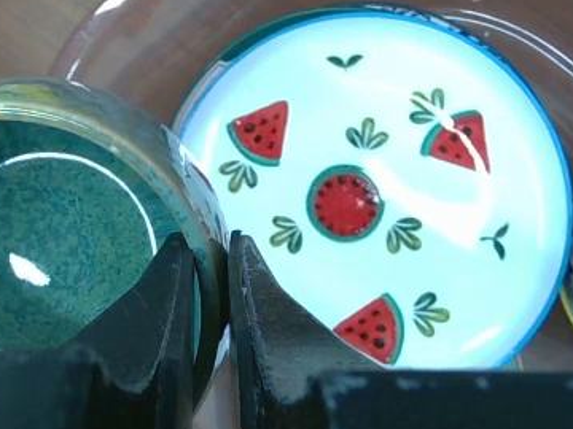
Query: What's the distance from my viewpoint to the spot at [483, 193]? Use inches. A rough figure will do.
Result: Around 13 inches
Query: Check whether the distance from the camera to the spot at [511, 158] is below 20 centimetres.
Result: No
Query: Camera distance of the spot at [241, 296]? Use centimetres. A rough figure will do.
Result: Around 10 centimetres
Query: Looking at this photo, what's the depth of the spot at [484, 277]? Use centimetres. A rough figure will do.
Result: Around 33 centimetres
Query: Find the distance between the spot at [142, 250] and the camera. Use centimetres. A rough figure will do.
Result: Around 17 centimetres
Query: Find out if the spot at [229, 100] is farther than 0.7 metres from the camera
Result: No
